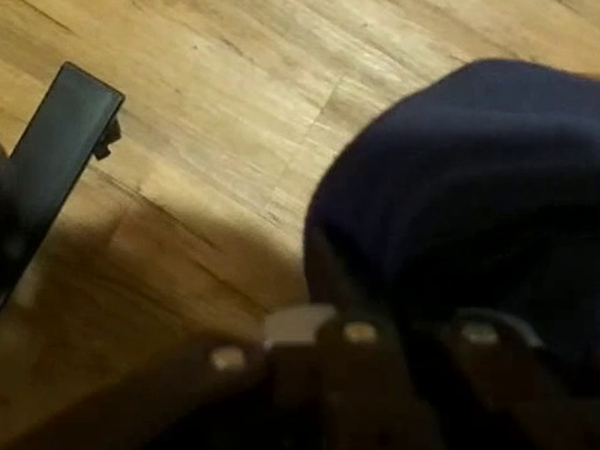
Camera distance of the surface at (x=440, y=36)? around 105.0 cm
Camera distance of the surface at (x=376, y=4)? around 104.0 cm
Camera distance of the surface at (x=50, y=237)? around 101.9 cm
Camera distance of the surface at (x=111, y=448)? around 10.1 cm
